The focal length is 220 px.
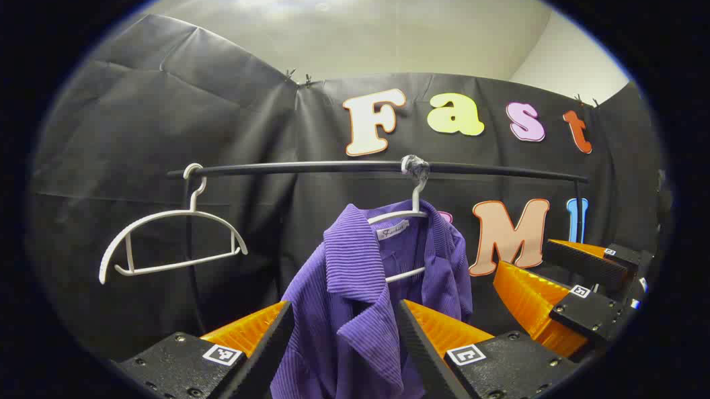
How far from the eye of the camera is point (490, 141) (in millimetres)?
688

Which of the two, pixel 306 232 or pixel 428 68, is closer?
pixel 306 232

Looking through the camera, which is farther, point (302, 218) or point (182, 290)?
point (302, 218)

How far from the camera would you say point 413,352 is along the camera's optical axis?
0.085 m

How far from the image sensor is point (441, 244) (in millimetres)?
276

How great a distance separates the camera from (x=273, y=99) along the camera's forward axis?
2.614 ft

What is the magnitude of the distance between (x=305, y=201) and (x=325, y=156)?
0.733 ft

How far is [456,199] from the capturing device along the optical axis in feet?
2.194

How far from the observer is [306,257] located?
730 millimetres

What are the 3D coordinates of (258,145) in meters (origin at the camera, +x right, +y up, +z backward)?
(-0.346, 0.225, -0.698)

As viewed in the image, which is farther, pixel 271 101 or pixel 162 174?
pixel 271 101

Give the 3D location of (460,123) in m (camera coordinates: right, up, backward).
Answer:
(0.422, 0.347, -0.736)

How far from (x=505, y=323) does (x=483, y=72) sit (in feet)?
4.678

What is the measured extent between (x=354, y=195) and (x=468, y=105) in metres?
0.660

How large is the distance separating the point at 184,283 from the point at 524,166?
1160 millimetres

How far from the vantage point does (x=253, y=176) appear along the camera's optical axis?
0.641m

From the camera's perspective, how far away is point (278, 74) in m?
0.836
